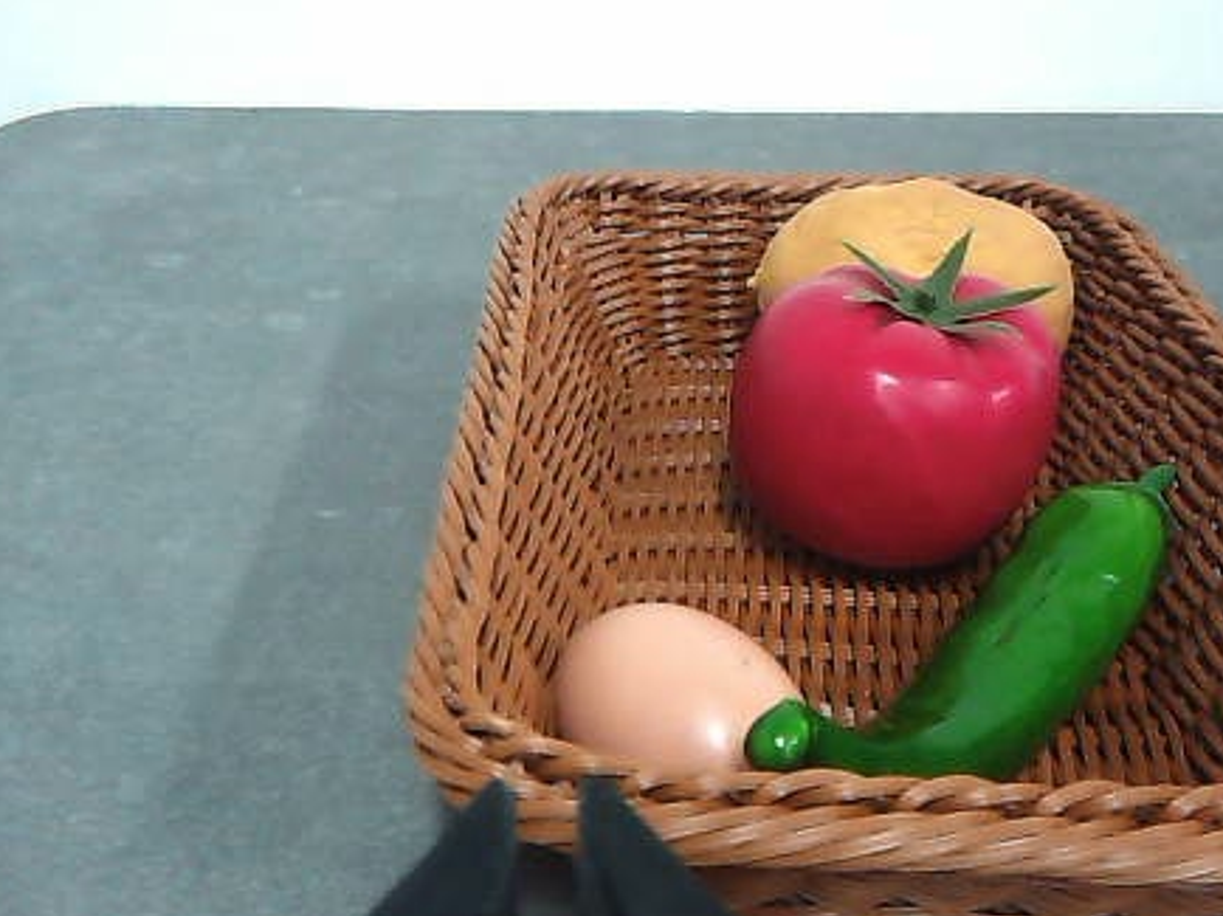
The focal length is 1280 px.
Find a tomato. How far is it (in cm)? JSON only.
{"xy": [894, 415], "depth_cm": 29.1}
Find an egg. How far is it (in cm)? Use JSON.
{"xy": [660, 689], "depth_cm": 24.0}
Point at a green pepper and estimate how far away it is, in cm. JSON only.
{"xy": [1013, 669], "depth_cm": 26.3}
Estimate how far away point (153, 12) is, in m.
0.67
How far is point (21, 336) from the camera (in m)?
0.46
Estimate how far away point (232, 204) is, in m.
0.58
